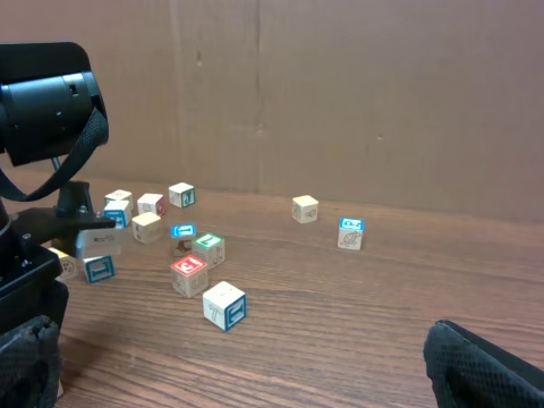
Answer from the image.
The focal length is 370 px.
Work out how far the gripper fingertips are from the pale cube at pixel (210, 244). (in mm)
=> My estimate: 351mm.
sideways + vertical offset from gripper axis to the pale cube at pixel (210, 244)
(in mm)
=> It's 51mm left and 158mm down in the gripper's frame.
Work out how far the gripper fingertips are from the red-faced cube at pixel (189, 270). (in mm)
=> My estimate: 309mm.
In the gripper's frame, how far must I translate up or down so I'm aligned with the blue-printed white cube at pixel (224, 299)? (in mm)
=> Shift 159mm down.
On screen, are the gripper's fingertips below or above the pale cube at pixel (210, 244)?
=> In the shot, the gripper's fingertips are below the pale cube at pixel (210, 244).
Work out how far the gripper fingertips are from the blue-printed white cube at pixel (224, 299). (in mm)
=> My estimate: 263mm.
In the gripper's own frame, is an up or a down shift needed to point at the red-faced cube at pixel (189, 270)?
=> The gripper should go down.
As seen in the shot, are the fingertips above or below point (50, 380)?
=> The fingertips appear above point (50, 380) in the shot.
